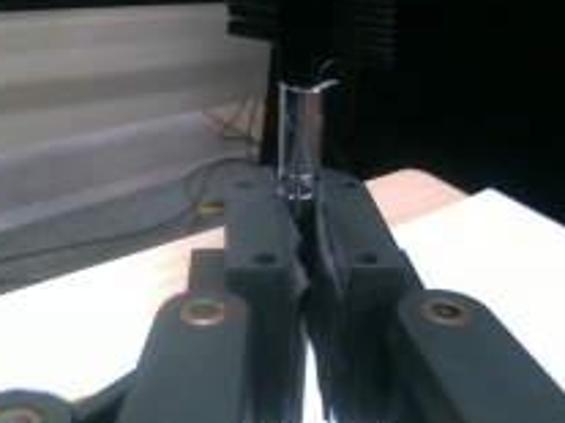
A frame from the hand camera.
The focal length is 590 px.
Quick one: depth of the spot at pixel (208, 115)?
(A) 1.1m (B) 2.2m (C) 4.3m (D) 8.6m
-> (B) 2.2m
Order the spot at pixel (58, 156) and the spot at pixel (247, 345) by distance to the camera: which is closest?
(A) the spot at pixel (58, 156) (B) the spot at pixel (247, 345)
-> (B) the spot at pixel (247, 345)
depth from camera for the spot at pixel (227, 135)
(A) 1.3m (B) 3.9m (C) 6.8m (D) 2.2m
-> (D) 2.2m
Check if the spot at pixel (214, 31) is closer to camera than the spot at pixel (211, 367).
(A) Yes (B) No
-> (B) No
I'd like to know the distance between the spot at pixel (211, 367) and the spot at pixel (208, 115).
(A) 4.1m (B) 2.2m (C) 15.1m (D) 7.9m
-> (B) 2.2m
